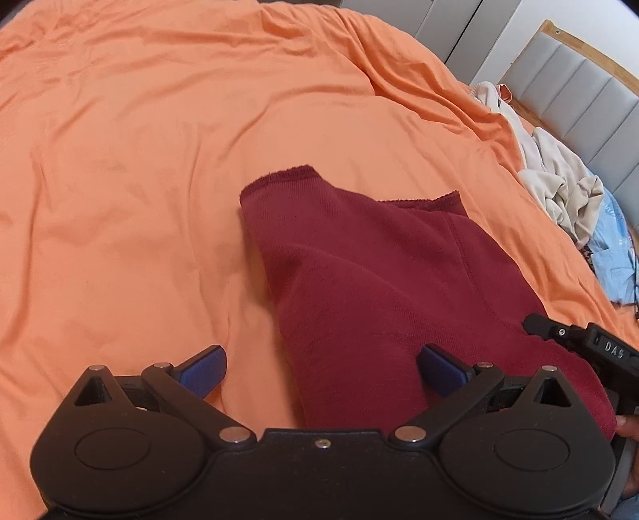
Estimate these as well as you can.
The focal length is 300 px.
| distance from camera to the point at 346,74 (cm) | 57.3 |
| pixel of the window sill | Not in view. |
| the point at 327,204 depth from viewpoint (cm) | 21.4 |
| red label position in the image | Not visible. |
| the orange bedspread seen at 160,160 to the point at 329,120 dist (cm) | 25.2 |
